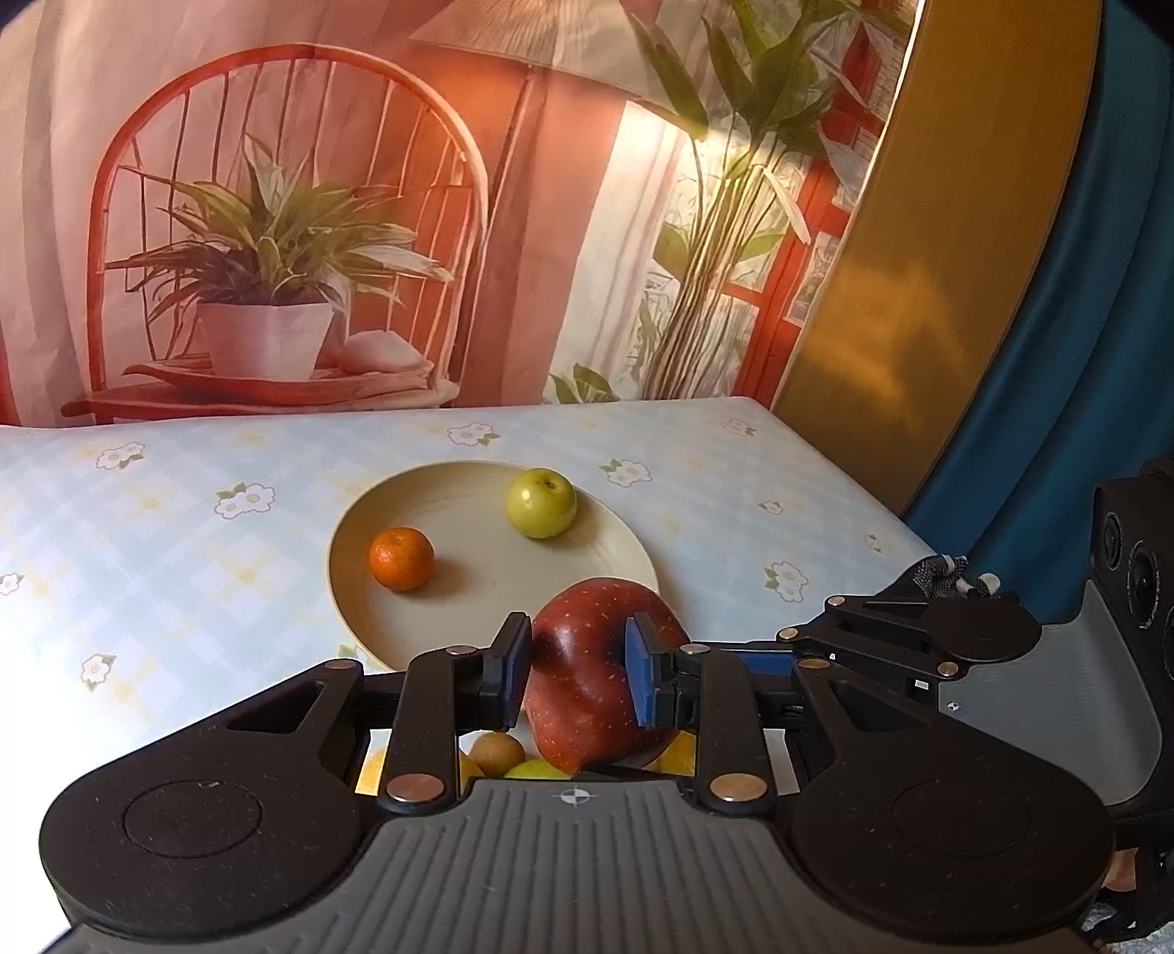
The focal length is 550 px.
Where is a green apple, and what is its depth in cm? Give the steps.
Pixel: (540, 498)
Edges: (505, 503), (577, 503)
Size in the image = 577 - 505 = 72 px
True size ~ 4.7 cm
Distance = focal length * true size / size in the image = 550 * 4.7 / 72 = 35.9 cm
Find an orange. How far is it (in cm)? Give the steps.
Pixel: (401, 558)
Edges: (367, 559), (434, 559)
Size in the image = 434 - 367 = 67 px
True size ~ 3.8 cm
Distance = focal length * true size / size in the image = 550 * 3.8 / 67 = 31.2 cm
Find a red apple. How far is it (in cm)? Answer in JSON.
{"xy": [580, 713], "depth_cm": 14.6}
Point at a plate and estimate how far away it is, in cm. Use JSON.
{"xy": [491, 571], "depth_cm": 34.1}
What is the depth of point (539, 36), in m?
0.374
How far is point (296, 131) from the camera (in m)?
0.352
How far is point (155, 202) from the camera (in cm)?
32.9
